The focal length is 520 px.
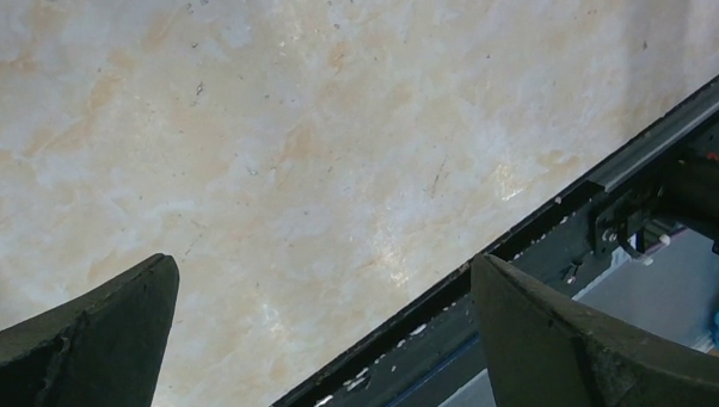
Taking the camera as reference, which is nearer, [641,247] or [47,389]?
[47,389]

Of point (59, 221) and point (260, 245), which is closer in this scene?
point (59, 221)

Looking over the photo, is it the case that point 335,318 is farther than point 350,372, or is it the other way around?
point 350,372

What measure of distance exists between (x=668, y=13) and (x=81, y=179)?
411mm

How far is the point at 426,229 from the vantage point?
0.36 meters

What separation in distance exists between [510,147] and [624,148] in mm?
149

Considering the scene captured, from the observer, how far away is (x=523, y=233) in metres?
0.44

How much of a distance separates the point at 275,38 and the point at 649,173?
0.39 metres

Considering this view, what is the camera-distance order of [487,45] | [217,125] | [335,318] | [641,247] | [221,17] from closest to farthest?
[221,17], [217,125], [487,45], [335,318], [641,247]

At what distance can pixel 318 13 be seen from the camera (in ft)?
0.79

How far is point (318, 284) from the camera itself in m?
0.33

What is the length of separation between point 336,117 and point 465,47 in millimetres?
89

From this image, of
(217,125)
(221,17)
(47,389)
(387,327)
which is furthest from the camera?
(387,327)

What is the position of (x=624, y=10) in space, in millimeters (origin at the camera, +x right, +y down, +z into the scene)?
(179, -132, 362)

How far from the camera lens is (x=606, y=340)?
0.287ft

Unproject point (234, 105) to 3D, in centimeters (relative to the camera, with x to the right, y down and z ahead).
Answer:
(-5.9, -4.6, 24.1)

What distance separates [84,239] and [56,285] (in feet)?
0.09

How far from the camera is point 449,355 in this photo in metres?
0.46

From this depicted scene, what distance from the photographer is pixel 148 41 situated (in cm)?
20.6

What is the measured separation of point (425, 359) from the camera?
0.45 m

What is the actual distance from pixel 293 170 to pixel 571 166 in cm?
25.1

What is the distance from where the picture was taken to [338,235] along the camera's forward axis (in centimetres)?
32.0

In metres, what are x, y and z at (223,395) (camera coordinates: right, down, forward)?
(-0.090, 0.127, 0.335)
